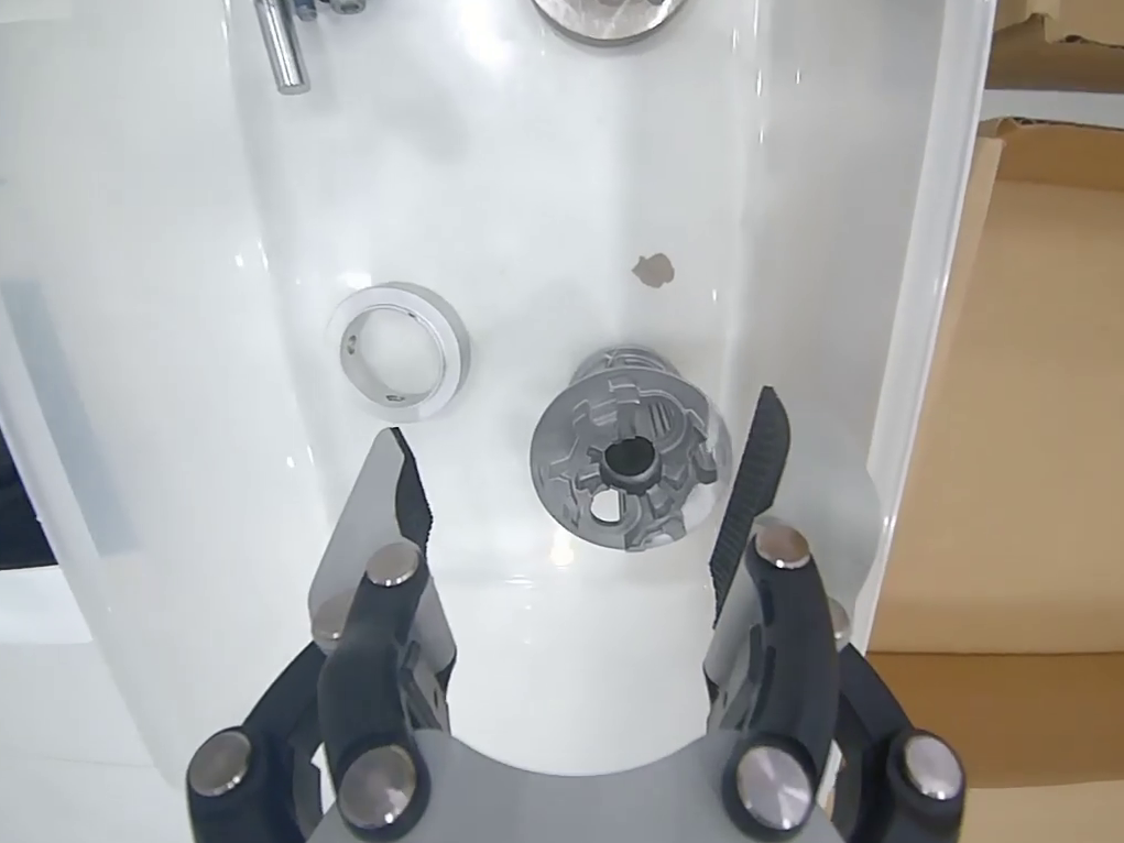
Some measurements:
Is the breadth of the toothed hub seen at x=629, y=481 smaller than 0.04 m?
no

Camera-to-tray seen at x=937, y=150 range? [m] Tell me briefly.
Somewhere near 0.094 m.

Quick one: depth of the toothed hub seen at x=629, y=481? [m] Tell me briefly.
Depth: 0.157 m.

